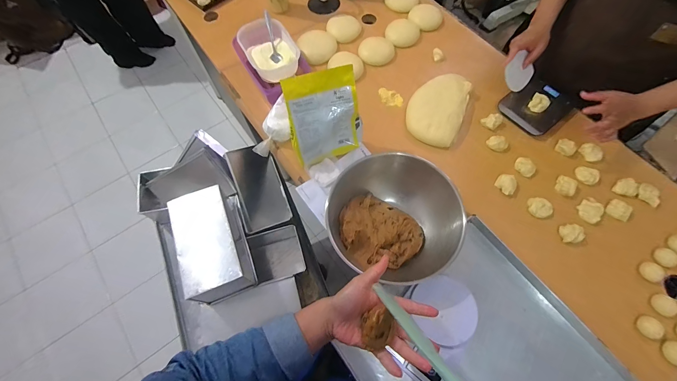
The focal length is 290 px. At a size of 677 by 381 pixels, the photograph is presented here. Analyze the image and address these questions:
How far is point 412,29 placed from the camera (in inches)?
35.35

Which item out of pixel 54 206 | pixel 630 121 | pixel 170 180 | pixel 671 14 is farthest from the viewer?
pixel 54 206

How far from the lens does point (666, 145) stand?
72.8 cm

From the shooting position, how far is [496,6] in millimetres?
1818

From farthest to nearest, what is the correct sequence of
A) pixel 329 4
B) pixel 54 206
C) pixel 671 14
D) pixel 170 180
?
1. pixel 54 206
2. pixel 329 4
3. pixel 170 180
4. pixel 671 14

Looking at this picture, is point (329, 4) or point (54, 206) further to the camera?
point (54, 206)

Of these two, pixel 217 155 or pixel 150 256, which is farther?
pixel 150 256

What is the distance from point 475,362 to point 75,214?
192.3 centimetres

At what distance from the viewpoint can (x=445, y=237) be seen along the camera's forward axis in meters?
0.584

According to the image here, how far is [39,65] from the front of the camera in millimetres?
1884

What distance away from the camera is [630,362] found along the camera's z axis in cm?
55.5

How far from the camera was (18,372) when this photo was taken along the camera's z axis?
118.8 centimetres

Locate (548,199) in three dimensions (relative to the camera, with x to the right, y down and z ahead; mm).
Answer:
(493, 21, 672)

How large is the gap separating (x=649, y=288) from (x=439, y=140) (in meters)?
0.517

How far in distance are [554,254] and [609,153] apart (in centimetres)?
28.6

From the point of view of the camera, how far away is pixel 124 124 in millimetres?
1701

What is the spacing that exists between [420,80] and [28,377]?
6.311 feet

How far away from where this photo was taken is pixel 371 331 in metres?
0.362

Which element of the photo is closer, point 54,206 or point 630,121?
point 630,121

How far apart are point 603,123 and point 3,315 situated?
2.232 metres

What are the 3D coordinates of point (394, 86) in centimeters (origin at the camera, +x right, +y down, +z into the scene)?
(16.1, -29.8, 82.3)

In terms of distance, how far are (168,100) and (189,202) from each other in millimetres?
1402

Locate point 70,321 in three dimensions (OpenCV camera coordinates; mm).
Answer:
(-1245, 606, 1326)
